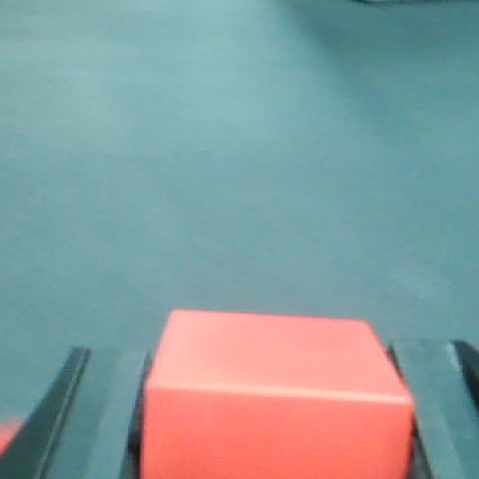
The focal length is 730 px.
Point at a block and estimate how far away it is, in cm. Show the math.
Pixel: (278, 418)
Edge pixels: (142, 441), (410, 450)
Size in the image = √((410 - 142)² + (450 - 441)²) = 268 px
Physical size ≈ 3.2 cm
Depth = focal length · physical size / size in the image = 730 · 3.2 / 268 = 8.7 cm
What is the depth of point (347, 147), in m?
0.58
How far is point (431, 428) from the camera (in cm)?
8.5
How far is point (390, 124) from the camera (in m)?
0.61
